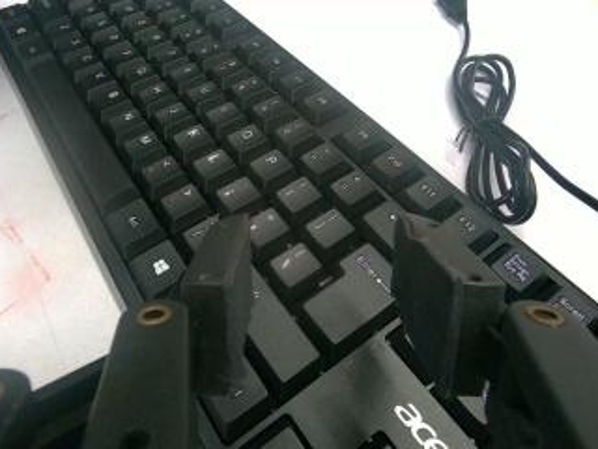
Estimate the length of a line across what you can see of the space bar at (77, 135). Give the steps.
Physical size ≈ 1.6 cm
Endpoints: (64, 143), (97, 125)
Apparent size = √((97 - 64)² + (143 - 125)²) = 38 px
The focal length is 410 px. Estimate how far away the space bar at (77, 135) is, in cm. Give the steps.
Distance = focal length · physical size / apparent size = 410 · 1.6 / 38 = 17.3 cm
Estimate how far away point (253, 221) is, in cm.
14.9
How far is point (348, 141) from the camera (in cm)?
17.1
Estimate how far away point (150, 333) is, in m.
0.066
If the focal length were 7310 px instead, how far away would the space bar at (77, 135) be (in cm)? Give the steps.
Distance = focal length · physical size / apparent size = 7310 · 1.6 / 38 = 307.8 cm
